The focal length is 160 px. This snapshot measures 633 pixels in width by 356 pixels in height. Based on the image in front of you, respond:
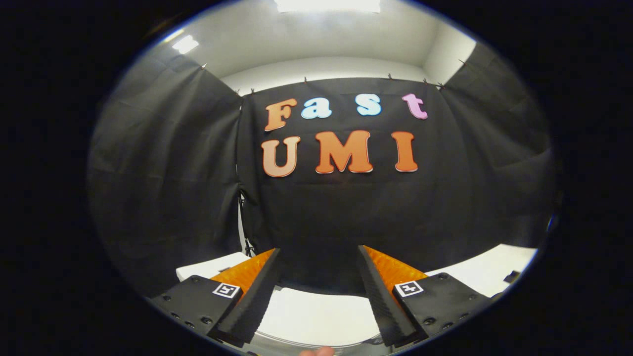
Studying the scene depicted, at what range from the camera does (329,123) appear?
3.970ft

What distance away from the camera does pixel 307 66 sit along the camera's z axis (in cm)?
141.7

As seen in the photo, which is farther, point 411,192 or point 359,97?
point 359,97

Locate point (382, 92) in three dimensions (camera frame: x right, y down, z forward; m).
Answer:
(0.545, -0.948, 1.161)

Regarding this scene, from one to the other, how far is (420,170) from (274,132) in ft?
4.106

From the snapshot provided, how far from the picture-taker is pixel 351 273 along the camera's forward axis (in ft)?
3.562

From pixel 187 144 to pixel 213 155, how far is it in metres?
0.288

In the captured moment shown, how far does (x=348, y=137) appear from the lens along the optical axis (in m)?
1.161

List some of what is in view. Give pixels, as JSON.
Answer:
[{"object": "white toilet lid", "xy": [316, 312]}]

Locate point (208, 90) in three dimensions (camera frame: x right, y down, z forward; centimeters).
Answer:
(-110.7, -106.3, 102.1)

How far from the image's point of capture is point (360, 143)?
113.4cm

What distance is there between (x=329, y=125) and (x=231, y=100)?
1.186m

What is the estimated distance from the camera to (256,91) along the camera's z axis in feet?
4.996

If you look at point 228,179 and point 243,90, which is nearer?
point 228,179

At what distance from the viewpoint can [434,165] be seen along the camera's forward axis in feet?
3.323

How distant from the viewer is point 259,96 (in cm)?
144.6

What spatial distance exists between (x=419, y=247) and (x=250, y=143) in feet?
5.778
